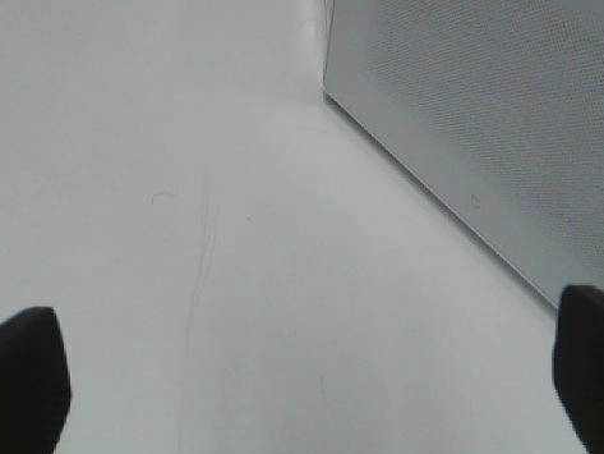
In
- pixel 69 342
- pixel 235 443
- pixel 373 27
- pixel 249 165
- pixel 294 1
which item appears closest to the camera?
pixel 235 443

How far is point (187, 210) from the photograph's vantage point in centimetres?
45.7

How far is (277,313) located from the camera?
0.41 metres

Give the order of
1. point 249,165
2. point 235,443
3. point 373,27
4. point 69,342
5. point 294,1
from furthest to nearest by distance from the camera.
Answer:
point 294,1 > point 249,165 > point 373,27 > point 69,342 > point 235,443

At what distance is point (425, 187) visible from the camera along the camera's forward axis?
0.48 m

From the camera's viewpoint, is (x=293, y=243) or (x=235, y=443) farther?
(x=293, y=243)

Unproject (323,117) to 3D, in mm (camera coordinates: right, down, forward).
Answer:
(18, -93, 527)

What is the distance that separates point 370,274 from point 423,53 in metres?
0.15

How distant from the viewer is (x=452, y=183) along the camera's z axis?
0.45 metres

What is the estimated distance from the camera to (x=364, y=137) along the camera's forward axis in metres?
0.52

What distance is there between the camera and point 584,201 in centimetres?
35.7

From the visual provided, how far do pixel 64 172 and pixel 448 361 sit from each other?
1.001 ft

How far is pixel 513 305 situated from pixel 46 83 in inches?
16.20

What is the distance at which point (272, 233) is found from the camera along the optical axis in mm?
448

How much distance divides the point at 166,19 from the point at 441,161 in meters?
0.31

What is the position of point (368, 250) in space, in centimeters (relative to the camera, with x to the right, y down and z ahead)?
(4.7, 1.6, 44.4)

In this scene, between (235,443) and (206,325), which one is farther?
(206,325)

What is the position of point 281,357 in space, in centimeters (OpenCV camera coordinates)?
(-1.2, 7.9, 39.0)

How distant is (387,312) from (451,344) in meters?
0.04

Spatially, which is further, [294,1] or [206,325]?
[294,1]

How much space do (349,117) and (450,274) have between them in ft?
0.55

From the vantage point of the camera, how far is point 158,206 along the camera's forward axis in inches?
18.04

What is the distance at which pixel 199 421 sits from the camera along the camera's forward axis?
0.36 metres
